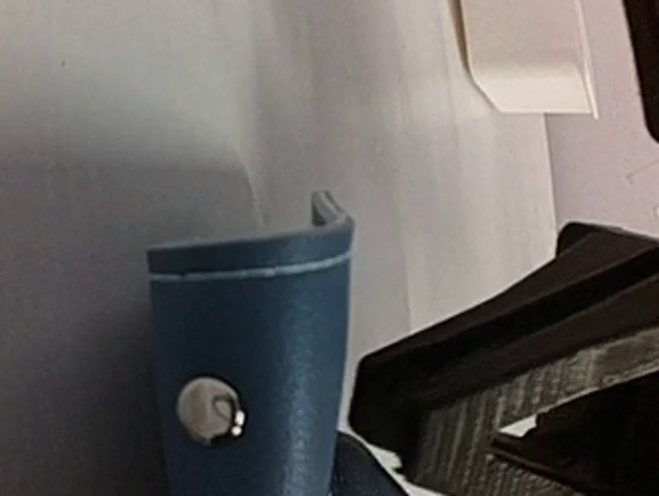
How far is the point at (225,174) away from the point at (112,190), in centimeters? No need to be exact. Digits only. Answer: 3
Between the point at (415,271) and the point at (313,259), what's the distance, in centimeters? No need to be exact. Digits only. Answer: 17
How much farther from the camera is the point at (112,190) than the point at (257,309), in centimeters? No need to be exact. Digits only. Answer: 4
Please report the distance between the lens and the point at (116,479). Report lengths in centimeters. No need to be exact. Digits only. Answer: 9
distance from the point at (168,383) to the point at (257,309), in centimeters? No need to be exact. Digits only. Answer: 1
Estimate the camera's range to the point at (168,383). Report lengths in centimeters. No need to be exact. Digits only. Answer: 6
